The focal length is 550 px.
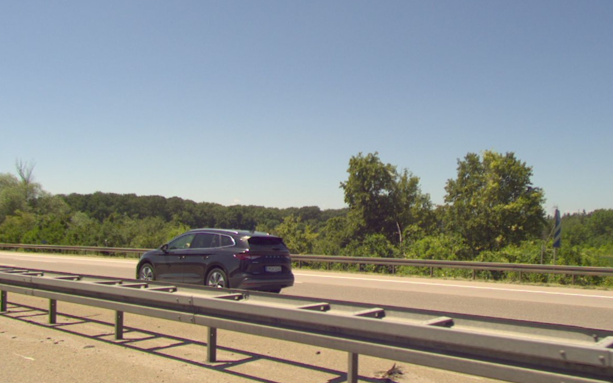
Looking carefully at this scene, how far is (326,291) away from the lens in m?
10.2

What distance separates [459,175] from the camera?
30.8 metres

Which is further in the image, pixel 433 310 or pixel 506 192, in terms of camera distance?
pixel 506 192

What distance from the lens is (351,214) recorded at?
35859 mm

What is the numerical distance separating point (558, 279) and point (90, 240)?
38.7 m

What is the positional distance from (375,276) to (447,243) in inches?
744

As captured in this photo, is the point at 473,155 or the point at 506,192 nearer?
the point at 506,192

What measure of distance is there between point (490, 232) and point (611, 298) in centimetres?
1211

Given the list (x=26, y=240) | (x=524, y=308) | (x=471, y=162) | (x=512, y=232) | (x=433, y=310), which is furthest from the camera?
(x=26, y=240)

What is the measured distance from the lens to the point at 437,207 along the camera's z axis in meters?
30.7

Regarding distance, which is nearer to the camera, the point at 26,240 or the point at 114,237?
the point at 114,237

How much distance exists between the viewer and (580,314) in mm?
11216

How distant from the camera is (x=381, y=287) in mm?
10529

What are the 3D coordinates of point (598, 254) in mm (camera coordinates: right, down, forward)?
(12596, 2623, 23362)

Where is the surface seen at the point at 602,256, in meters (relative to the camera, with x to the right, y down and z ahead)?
(12.78, 2.71, 23.39)

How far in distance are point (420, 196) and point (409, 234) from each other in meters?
3.27

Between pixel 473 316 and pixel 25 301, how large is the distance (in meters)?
9.34

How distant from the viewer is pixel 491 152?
1189 inches

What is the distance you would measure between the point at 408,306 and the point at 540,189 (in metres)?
19.7

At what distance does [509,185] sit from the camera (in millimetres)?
29401

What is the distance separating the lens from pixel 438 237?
95.7 ft

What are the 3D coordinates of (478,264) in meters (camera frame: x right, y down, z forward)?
(7.15, 2.94, 22.58)

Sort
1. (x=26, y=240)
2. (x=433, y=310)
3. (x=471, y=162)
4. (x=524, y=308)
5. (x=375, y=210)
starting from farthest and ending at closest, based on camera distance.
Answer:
(x=26, y=240), (x=375, y=210), (x=471, y=162), (x=524, y=308), (x=433, y=310)
